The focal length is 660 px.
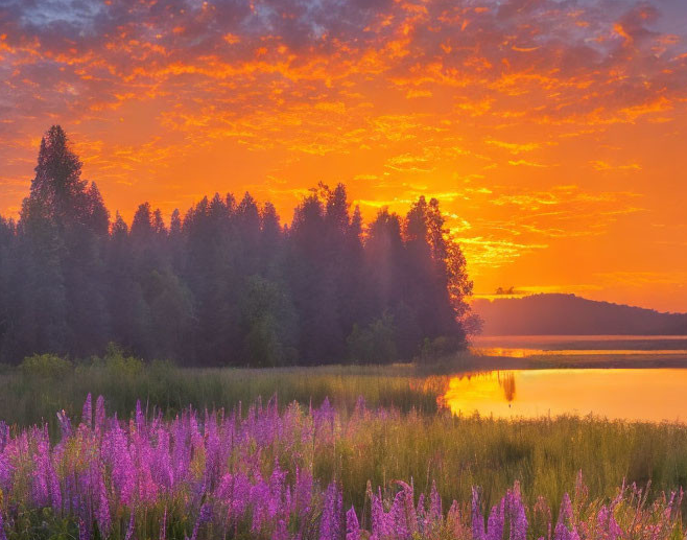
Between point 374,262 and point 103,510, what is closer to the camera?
point 103,510

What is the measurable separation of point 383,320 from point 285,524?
5241 centimetres

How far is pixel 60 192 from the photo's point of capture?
50345 millimetres

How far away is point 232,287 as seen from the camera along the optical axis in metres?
55.4

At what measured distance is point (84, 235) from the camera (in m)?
49.5

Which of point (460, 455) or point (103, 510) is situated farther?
point (460, 455)

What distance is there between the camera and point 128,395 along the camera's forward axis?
16.0 metres

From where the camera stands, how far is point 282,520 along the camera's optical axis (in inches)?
157

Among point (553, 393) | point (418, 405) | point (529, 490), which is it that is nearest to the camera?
point (529, 490)

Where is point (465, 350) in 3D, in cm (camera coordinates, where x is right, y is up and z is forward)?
(1158, -767, 6427)

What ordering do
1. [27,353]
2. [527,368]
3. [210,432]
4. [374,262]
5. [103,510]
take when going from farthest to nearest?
1. [374,262]
2. [527,368]
3. [27,353]
4. [210,432]
5. [103,510]

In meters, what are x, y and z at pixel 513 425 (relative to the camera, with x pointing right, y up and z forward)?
(3.50, -3.22, 14.06)

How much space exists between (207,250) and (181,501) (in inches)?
2242

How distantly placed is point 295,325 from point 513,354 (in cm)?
2676

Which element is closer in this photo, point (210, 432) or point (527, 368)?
point (210, 432)

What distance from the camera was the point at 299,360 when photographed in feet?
183

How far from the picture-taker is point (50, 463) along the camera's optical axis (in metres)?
4.90

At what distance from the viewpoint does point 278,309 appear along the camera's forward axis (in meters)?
51.9

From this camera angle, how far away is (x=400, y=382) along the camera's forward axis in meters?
23.0

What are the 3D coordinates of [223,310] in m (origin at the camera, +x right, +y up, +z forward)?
(-9.92, -3.37, 54.40)

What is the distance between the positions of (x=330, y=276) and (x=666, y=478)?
50.7 metres

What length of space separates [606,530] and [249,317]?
47.1 metres

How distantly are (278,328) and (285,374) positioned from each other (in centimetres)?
2433
